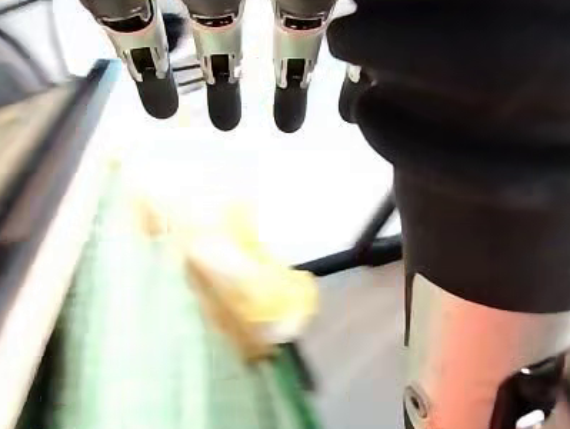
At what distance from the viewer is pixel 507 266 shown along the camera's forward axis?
8.0 cm

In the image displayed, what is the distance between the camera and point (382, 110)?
0.07 m

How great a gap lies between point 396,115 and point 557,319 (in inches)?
2.12

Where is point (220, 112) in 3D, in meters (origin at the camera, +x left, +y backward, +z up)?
(0.028, -0.188, 0.044)

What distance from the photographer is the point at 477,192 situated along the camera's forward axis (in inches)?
2.63

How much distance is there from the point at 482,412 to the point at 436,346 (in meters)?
0.03

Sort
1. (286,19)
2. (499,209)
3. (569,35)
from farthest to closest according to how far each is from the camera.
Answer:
(286,19) > (499,209) > (569,35)

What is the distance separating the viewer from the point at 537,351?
0.09 meters

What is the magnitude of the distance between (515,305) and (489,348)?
15mm

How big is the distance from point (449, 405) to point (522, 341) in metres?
0.03

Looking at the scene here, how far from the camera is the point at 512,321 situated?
0.09 m

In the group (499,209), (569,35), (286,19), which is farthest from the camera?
(286,19)

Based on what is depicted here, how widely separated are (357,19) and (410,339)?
0.08 m

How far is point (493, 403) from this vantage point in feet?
0.36

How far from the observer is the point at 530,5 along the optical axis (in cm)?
5.1

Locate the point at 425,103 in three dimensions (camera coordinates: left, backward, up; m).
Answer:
(-0.022, -0.068, 0.017)

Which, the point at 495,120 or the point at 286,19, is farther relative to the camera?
the point at 286,19

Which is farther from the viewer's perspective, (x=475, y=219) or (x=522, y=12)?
(x=475, y=219)

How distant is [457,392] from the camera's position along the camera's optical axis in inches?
4.33

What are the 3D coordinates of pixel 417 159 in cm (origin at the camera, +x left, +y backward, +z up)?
(-2.1, -7.1, 0.9)

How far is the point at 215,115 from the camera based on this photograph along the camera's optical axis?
18.9 cm
